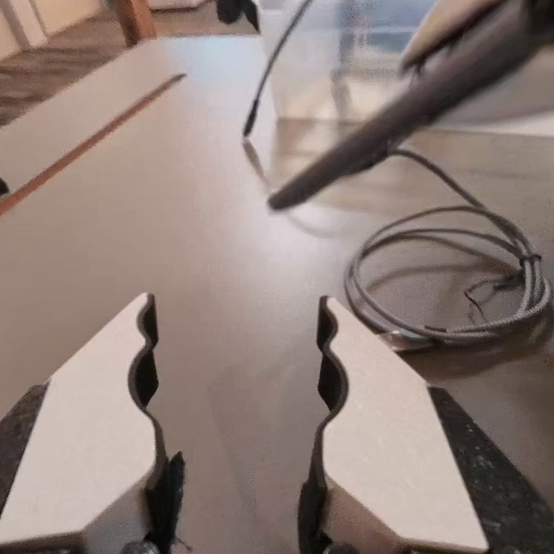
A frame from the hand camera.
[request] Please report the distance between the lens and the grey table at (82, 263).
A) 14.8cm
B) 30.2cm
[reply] B) 30.2cm
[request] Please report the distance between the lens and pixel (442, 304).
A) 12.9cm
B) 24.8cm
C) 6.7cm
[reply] B) 24.8cm
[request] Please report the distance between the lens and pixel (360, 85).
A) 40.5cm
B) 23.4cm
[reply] A) 40.5cm
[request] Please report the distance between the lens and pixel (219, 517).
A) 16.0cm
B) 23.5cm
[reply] A) 16.0cm
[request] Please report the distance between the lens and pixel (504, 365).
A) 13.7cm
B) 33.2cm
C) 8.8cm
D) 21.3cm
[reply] D) 21.3cm
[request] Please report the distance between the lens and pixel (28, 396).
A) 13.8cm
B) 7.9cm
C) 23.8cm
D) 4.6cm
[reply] B) 7.9cm
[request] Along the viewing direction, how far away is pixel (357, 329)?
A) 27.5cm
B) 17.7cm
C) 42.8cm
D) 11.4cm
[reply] D) 11.4cm
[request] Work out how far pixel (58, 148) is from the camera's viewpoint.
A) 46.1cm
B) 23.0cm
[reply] A) 46.1cm
